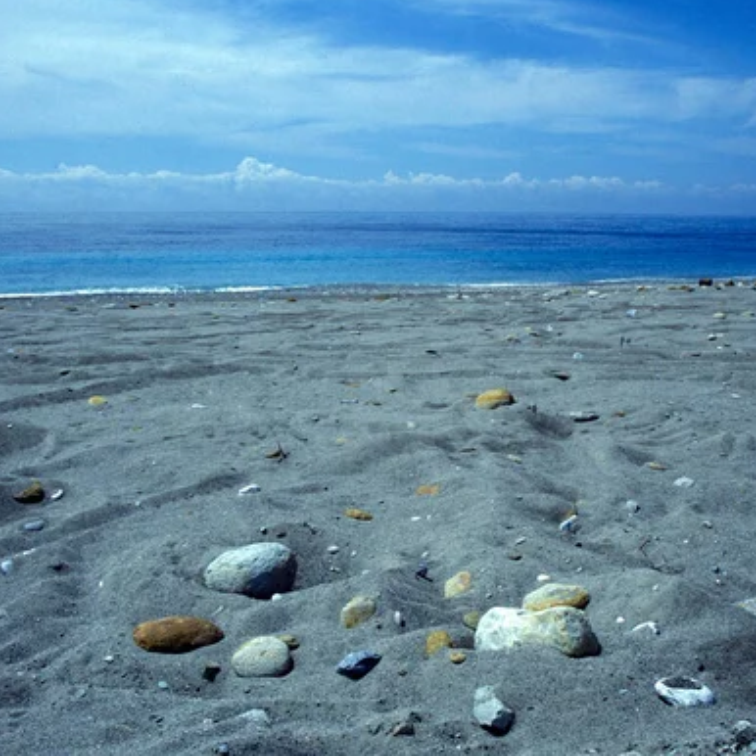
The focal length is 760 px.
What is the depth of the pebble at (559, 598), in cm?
258.2
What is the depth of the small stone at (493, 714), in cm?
194.5
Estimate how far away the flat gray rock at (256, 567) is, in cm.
282.6
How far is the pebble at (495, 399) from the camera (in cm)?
491.4
